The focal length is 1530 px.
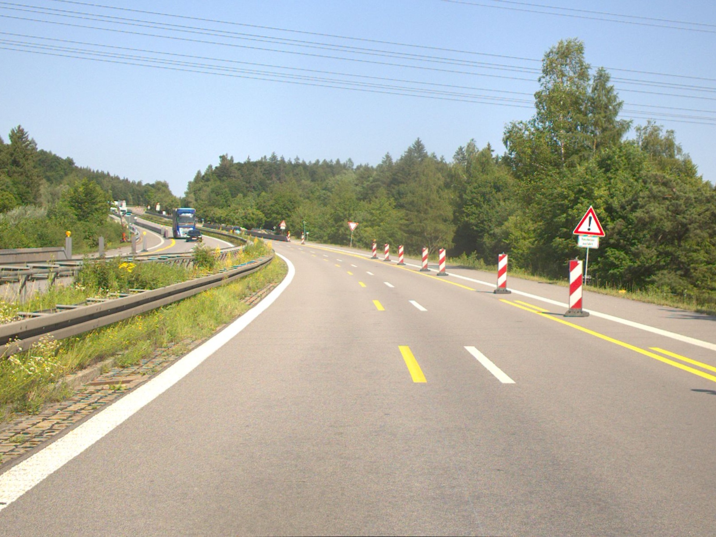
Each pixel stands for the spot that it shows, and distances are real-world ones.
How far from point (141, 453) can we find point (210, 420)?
83.0 inches

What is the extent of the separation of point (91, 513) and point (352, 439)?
353 cm

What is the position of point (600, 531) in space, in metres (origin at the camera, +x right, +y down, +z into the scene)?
(1.27, 1.37, 8.04)

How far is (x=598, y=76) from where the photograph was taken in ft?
259

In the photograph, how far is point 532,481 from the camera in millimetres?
9664

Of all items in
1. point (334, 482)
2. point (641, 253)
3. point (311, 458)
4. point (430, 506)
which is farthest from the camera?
point (641, 253)

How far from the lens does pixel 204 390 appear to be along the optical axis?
15197mm

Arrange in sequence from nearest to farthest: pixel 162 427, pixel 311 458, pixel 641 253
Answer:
pixel 311 458
pixel 162 427
pixel 641 253

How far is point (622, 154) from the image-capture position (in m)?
69.8

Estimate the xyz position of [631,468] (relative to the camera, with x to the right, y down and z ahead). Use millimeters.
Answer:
(1801, 1313, 10095)

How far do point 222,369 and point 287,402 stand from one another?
12.2 feet

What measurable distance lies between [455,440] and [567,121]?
2671 inches

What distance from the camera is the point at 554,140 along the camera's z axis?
76.7m

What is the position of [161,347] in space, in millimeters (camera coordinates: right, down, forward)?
(-2605, 1036, 20373)

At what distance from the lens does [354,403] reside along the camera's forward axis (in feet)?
46.4

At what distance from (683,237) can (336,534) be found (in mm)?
50307

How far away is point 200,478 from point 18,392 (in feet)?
13.9

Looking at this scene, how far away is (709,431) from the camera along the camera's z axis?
12154 millimetres

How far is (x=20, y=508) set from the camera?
8583mm

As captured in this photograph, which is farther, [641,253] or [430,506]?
[641,253]

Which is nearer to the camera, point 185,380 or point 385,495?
point 385,495

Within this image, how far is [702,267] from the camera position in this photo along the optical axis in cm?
5606

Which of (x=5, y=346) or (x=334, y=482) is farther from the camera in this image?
(x=5, y=346)
